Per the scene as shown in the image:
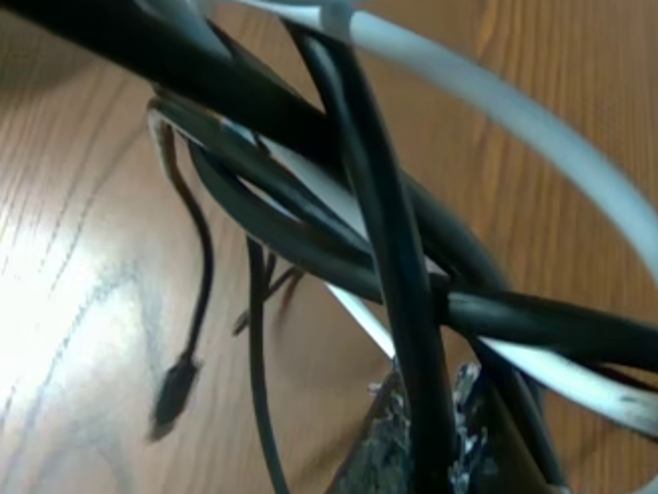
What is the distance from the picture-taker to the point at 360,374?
1.367ft

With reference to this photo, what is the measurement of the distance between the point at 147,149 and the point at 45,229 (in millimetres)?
80

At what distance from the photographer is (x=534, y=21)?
49.5cm

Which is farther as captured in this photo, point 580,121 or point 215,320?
point 580,121

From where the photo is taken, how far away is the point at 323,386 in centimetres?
41.4

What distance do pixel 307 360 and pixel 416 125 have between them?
0.597ft

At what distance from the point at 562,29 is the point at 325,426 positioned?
352mm

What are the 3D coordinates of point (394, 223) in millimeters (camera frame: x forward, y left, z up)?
(92, -9, 3)

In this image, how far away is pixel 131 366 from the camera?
1.372ft

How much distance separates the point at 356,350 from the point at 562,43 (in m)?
0.292

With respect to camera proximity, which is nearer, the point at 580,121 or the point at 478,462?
the point at 478,462

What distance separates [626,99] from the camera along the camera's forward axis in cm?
47.7

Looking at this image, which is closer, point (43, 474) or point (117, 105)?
point (43, 474)

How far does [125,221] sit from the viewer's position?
0.443m

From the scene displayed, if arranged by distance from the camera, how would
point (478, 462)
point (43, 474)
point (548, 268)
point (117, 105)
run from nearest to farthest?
point (478, 462) → point (43, 474) → point (548, 268) → point (117, 105)

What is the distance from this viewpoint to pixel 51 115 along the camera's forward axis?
0.464 metres

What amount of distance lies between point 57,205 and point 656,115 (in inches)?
17.19

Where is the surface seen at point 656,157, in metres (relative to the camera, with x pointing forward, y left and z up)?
(0.464, -0.251, 0.068)

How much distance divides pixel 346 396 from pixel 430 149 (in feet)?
0.590

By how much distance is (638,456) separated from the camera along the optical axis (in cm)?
40.3

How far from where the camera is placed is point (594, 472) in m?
0.401

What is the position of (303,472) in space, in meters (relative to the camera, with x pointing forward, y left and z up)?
(0.401, 0.013, -0.133)

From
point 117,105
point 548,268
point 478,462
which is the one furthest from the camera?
point 117,105
